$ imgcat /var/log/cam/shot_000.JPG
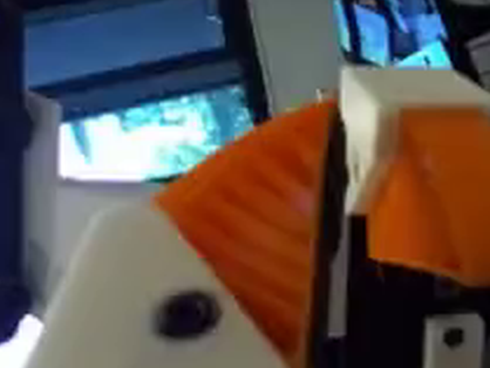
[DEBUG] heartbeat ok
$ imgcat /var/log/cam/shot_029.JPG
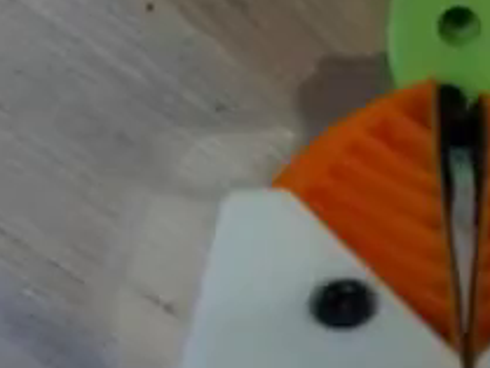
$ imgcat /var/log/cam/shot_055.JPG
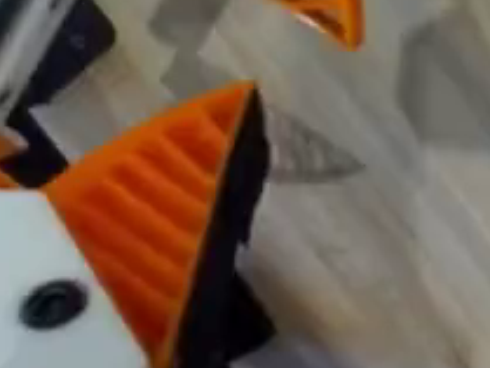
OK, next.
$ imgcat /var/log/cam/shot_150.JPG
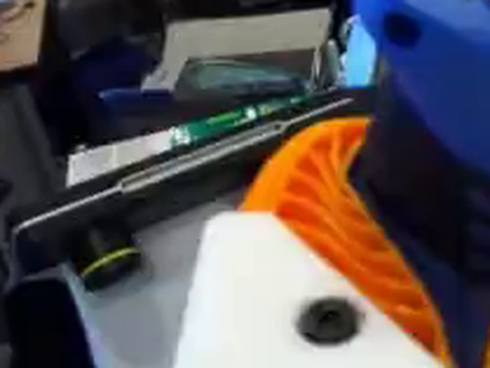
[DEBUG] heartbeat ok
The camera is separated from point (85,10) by 2.81 m.
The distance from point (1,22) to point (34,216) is 1.18 m.
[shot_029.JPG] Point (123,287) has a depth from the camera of 0.26 m.
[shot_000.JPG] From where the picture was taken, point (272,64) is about 3.49 m away.
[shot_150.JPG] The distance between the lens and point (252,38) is 1.25 m.
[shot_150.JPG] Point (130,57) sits 2.14 m from the camera.
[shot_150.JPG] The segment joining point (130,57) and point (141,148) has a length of 1.27 m.
